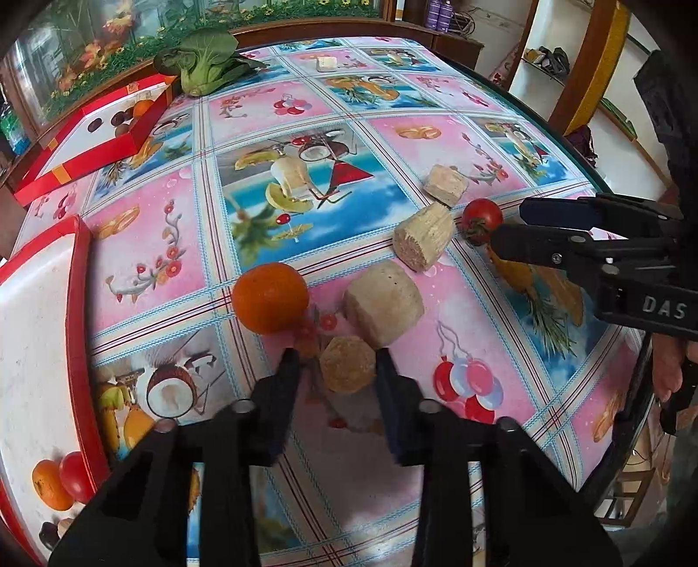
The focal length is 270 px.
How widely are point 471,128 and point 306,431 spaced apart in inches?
12.99

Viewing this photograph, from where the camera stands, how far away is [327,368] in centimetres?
10.9

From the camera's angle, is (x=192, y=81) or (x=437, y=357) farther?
(x=192, y=81)

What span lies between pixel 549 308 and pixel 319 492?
182 millimetres

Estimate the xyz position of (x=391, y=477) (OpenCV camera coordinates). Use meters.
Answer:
(0.026, 0.090, 0.101)

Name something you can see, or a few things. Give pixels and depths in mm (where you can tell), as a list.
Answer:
- red-rimmed tray (80,284)
- orange (271,297): 111 mm
- big tan cylinder (384,300): 110 mm

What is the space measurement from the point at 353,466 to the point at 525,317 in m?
0.135

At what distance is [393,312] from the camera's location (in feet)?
0.351

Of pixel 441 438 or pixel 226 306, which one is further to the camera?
pixel 226 306

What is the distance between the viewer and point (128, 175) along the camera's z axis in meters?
0.191

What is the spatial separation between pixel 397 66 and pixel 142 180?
42.3 cm

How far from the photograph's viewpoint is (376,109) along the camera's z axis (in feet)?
0.787

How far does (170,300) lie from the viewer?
13.8 centimetres

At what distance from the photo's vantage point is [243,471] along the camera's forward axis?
0.052 m

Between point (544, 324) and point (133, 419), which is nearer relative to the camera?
point (133, 419)

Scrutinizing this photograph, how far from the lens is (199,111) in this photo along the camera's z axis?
0.801 feet

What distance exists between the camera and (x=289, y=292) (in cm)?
11.3

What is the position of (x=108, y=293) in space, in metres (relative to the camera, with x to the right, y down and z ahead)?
(-0.158, 0.005, 0.137)
